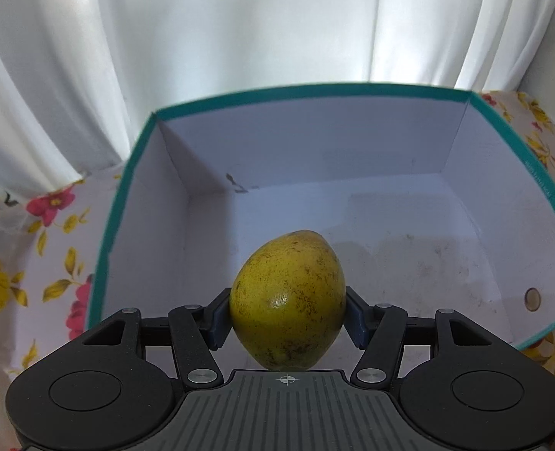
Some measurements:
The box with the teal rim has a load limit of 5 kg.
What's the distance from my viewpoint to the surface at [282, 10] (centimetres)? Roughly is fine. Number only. 24
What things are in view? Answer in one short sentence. A yellow-green fruit, a black gripper, a white box with a teal rim, a flowered cloth and a white curtain are in view.
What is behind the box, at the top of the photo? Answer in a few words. A white curtain or draped cloth
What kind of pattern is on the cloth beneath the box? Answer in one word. Floral
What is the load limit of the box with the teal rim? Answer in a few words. 5 kg
